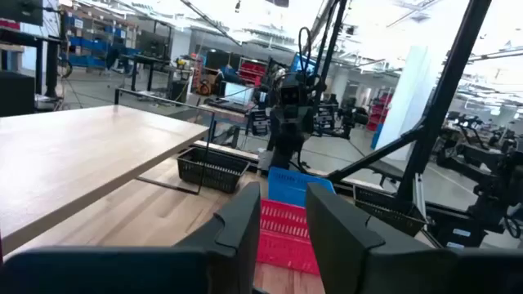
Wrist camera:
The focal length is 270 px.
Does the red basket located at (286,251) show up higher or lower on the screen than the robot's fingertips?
lower

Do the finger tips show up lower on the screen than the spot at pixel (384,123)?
yes

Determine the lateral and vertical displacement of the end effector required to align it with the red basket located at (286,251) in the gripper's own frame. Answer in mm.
23 right and 222 down

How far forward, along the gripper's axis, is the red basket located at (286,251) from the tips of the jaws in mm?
220

